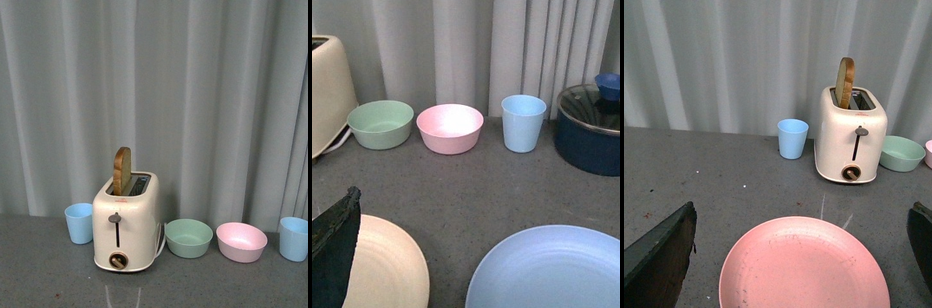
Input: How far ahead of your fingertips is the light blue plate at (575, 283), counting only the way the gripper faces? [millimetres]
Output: 167 mm.
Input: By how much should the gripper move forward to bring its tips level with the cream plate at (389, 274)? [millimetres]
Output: 174 mm.
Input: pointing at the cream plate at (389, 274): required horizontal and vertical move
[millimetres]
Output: Left by 100 mm, then down by 266 mm.
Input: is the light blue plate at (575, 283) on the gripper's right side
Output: Yes.
